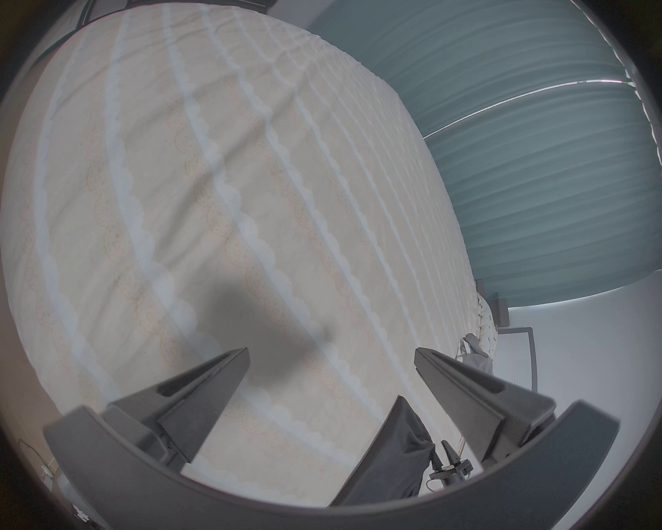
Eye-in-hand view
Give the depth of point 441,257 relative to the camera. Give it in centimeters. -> 50.7 cm from the camera.
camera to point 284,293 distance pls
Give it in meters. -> Roughly 0.151 m.
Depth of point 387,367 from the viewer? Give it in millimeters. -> It's 232 mm away.
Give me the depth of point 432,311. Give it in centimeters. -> Close to 38.0 cm.
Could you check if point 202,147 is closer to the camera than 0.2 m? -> Yep.
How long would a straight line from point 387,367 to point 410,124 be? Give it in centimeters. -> Around 105.7 cm, point to point.
